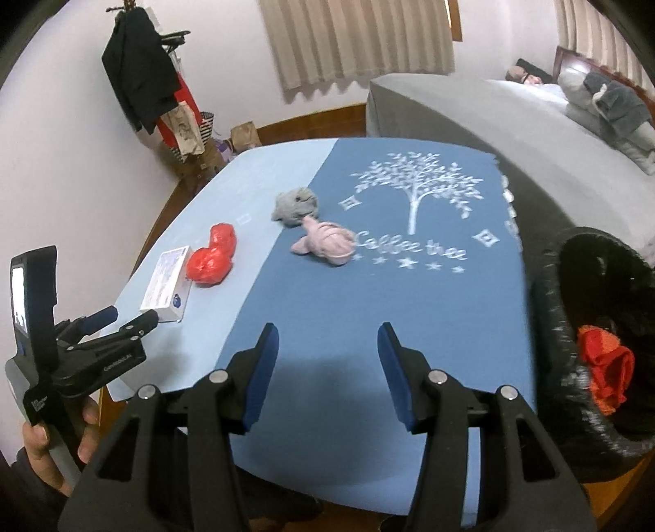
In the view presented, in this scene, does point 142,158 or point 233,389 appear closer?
point 233,389

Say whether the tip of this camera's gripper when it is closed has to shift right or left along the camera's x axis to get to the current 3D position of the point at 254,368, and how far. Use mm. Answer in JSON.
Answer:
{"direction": "left", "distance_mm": 28}

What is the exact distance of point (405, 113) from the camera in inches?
41.26

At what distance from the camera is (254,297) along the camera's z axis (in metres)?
0.274

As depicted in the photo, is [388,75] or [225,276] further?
[388,75]

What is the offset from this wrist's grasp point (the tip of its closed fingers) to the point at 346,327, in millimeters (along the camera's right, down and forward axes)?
(15, 18, 101)

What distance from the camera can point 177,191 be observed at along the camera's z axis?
149.4 centimetres

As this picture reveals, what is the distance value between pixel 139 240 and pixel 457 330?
144.1 cm

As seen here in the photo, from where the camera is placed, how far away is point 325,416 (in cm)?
18.2

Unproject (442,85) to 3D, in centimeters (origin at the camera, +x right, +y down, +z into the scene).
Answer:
(61.0, -99.3, 98.5)

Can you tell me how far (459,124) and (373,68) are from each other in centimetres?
147.6

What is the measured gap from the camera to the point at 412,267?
10.19 inches

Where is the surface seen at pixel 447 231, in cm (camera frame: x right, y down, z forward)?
(14.4, -4.6, 28.2)

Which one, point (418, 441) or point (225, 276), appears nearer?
point (418, 441)

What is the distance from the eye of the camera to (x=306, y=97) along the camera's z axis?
1779mm

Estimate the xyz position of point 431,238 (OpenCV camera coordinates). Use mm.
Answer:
(121, -36, 279)

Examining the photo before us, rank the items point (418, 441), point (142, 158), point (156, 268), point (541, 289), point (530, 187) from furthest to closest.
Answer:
point (142, 158), point (530, 187), point (156, 268), point (541, 289), point (418, 441)

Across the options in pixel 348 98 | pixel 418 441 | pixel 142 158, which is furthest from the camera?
pixel 348 98

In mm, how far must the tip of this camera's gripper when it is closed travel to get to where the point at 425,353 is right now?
114

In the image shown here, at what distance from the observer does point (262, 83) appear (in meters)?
1.612

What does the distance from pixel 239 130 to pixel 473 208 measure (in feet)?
6.933

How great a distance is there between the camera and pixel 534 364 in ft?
0.534

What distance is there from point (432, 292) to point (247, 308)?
0.197m

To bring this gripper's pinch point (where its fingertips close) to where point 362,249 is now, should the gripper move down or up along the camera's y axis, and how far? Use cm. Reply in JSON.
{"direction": "up", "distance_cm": 6.0}

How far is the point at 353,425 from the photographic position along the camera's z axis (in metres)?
0.173

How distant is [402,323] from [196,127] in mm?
1571

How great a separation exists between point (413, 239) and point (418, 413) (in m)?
0.246
